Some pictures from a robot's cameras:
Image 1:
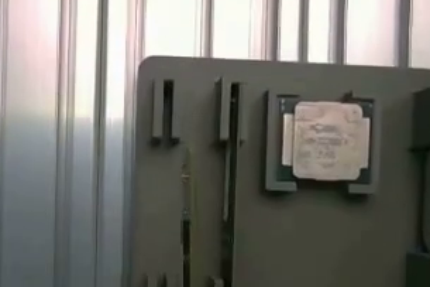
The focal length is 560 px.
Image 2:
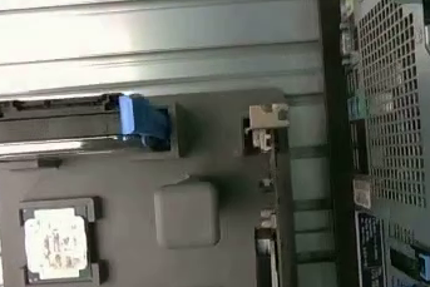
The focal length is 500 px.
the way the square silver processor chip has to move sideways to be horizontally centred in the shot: right.
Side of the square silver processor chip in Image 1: right.
